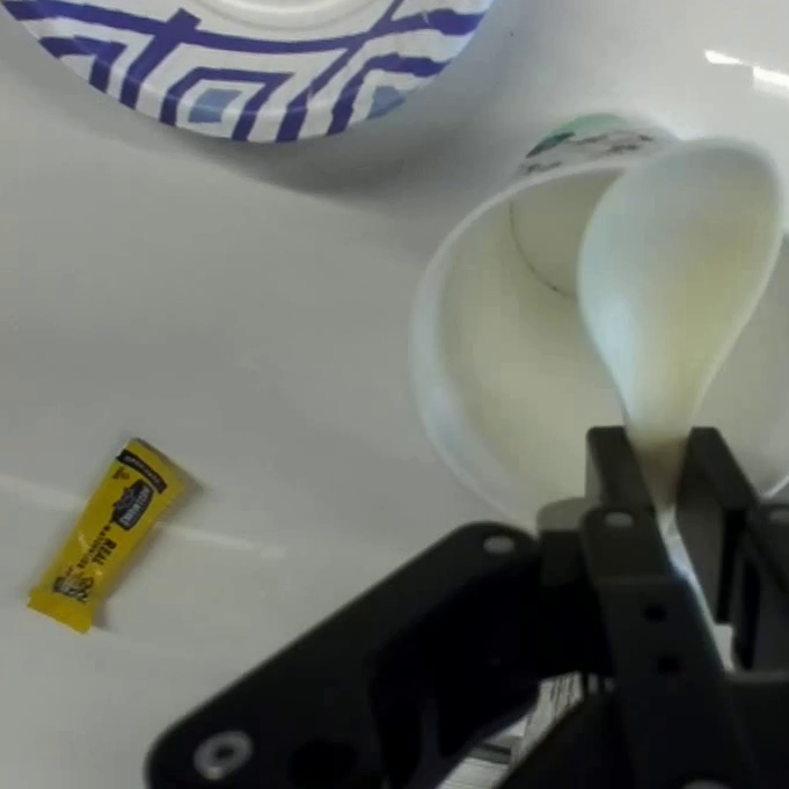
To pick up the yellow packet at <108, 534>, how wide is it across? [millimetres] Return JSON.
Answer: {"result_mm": 24}
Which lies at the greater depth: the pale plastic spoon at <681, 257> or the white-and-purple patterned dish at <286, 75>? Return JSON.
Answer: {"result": "white-and-purple patterned dish"}
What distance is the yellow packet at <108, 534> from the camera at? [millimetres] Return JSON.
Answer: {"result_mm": 341}
